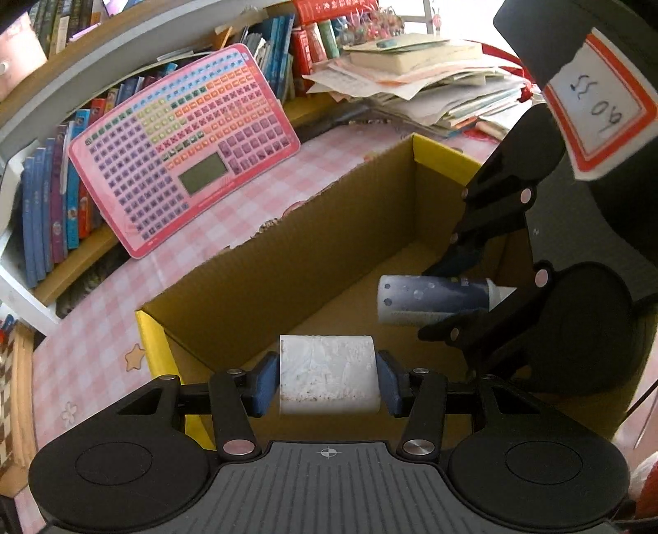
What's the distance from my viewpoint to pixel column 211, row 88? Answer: About 36.5 centimeters.
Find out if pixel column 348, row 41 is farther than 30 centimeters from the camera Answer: Yep
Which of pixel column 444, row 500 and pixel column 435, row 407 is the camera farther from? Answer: Looks like pixel column 435, row 407.
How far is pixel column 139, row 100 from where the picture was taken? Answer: About 31.9 centimeters.
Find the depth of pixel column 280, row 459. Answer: Somewhere near 5.7 centimeters.
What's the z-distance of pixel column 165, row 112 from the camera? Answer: Roughly 34.5 centimeters.
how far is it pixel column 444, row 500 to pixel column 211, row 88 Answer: Around 50.1 centimeters, point to point.
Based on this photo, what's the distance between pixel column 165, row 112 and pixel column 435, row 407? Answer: roughly 47.0 centimeters
